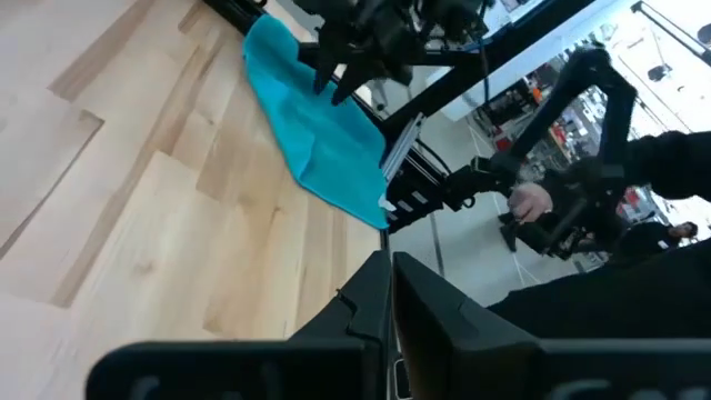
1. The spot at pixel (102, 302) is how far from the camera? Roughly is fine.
24 centimeters
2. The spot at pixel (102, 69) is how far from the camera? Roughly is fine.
32 centimeters
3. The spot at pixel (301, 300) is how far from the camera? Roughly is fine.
37 centimeters
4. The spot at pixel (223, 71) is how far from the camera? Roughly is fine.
45 centimeters
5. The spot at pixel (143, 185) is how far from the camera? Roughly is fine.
30 centimeters
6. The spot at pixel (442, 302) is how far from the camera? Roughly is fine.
7 centimeters
